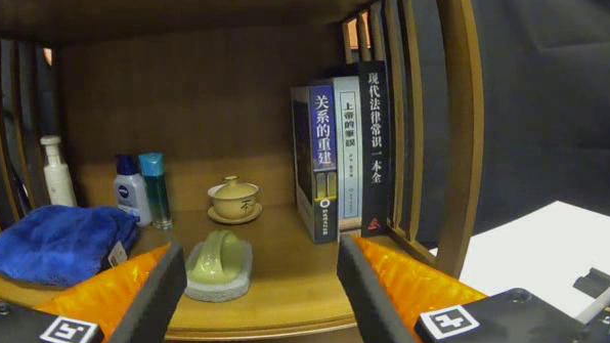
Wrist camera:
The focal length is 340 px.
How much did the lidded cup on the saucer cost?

I can't tell its price from a photo.

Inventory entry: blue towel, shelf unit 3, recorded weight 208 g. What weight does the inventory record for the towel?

The inventory records a weight of 208 g for the towel.

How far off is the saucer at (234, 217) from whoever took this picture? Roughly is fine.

Approx. 54 centimetres

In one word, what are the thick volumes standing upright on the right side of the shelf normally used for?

Reading

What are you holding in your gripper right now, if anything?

Nothing, the gripper is empty.

